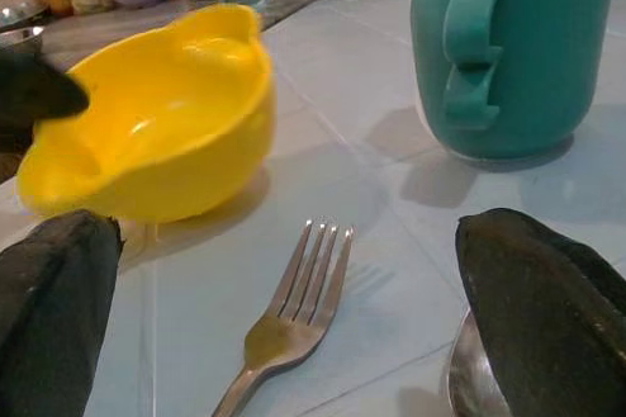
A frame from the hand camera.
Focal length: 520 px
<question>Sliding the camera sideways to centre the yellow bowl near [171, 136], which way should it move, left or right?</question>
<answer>Left.</answer>
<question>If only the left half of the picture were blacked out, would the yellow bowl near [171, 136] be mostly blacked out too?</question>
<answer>Yes.</answer>
